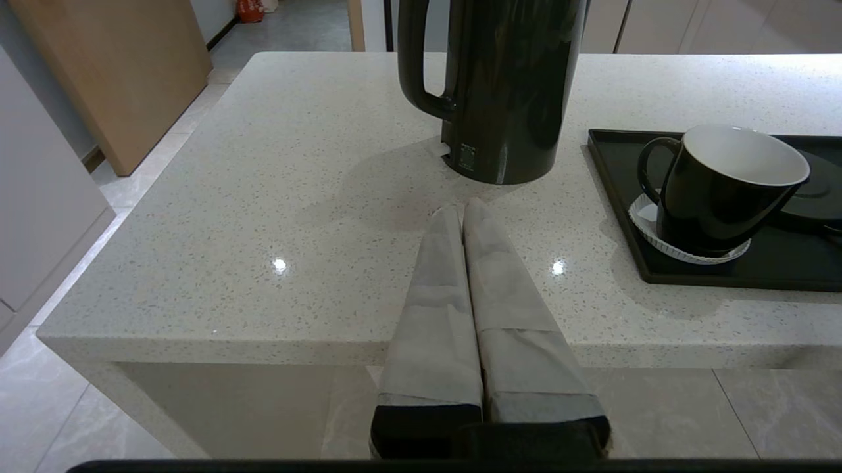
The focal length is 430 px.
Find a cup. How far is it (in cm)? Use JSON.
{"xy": [723, 184], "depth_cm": 32.7}
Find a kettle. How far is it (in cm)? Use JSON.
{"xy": [506, 86], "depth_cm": 41.2}
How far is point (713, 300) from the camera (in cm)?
36.7
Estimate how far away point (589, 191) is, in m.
0.480
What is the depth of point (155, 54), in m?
2.253
